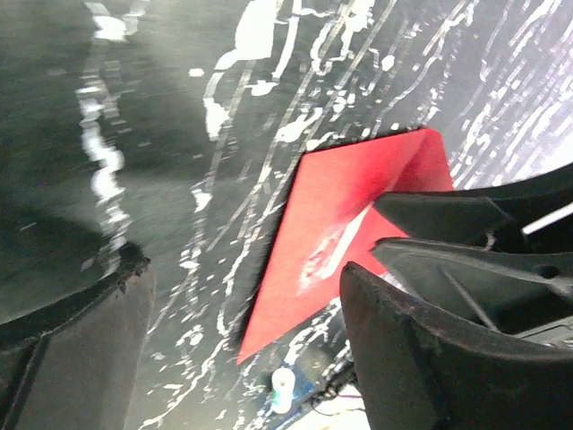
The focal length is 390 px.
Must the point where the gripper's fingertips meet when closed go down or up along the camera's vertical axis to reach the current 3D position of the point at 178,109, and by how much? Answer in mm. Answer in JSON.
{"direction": "up", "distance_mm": 51}

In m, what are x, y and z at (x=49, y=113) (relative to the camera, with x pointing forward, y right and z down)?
(0.090, -0.058, -0.025)

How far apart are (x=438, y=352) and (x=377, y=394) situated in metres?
0.041

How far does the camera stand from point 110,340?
3.90 inches

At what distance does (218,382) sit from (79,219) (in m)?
0.208

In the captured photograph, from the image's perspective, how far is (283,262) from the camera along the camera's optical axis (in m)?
0.219

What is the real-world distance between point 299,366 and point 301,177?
297mm

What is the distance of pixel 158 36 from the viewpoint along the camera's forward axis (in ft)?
0.320

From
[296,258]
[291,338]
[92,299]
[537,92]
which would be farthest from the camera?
[537,92]

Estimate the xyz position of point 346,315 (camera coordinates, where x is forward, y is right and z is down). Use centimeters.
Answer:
(14.1, 2.1, 3.6)

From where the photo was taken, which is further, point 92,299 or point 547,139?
point 547,139

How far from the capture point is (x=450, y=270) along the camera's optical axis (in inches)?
8.53

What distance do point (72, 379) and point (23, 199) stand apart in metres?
0.051

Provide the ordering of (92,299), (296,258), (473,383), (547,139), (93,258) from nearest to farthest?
1. (473,383)
2. (92,299)
3. (93,258)
4. (296,258)
5. (547,139)

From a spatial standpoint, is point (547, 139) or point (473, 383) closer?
point (473, 383)

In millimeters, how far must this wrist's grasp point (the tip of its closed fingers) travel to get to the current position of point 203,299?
58

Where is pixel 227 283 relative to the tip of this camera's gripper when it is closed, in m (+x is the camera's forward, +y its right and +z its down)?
(0.052, -0.015, 0.017)

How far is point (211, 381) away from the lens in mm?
272

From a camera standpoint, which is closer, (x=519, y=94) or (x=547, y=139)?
(x=519, y=94)

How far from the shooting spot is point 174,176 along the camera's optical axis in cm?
13.0

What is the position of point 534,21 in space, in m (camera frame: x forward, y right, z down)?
(0.258, 0.156, -0.122)

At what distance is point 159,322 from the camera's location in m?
0.180

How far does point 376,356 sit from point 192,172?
8.3 centimetres

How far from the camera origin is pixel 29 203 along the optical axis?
0.328 feet

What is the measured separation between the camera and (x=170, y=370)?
0.218 meters

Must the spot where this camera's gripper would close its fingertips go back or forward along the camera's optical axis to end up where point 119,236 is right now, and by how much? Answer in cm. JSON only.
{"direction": "back", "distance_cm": 1.9}

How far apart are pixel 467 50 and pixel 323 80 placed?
0.115 meters
